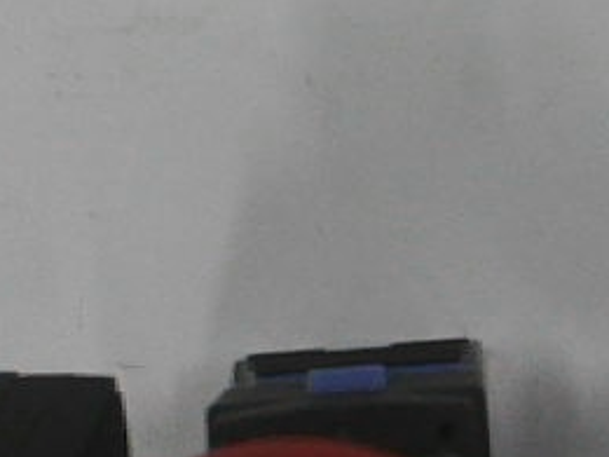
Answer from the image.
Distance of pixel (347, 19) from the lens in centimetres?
Looks like 15 centimeters.

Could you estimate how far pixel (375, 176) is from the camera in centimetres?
I'd say 15 centimeters.

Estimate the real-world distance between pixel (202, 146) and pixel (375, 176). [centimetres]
Straight line: 2 centimeters.

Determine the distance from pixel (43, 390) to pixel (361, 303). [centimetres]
Just about 5 centimeters.

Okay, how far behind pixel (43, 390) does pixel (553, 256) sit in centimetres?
By about 4 centimeters.

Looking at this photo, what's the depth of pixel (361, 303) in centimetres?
About 15 centimeters from the camera.

